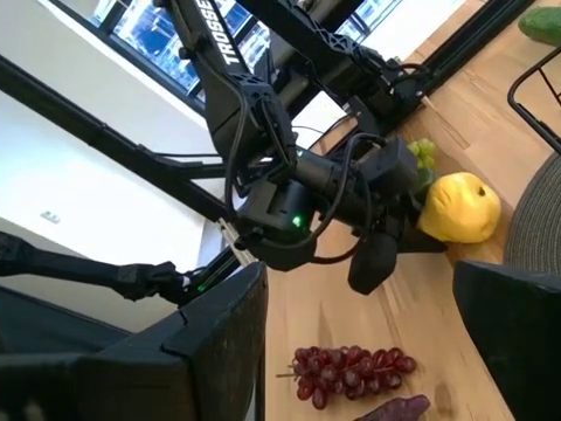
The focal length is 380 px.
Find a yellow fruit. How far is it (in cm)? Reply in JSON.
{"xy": [462, 211], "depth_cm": 37.2}
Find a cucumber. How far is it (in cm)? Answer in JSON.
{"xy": [549, 23], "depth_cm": 47.0}
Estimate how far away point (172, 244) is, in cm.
319.6
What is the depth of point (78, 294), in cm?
238.0
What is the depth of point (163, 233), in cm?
317.2
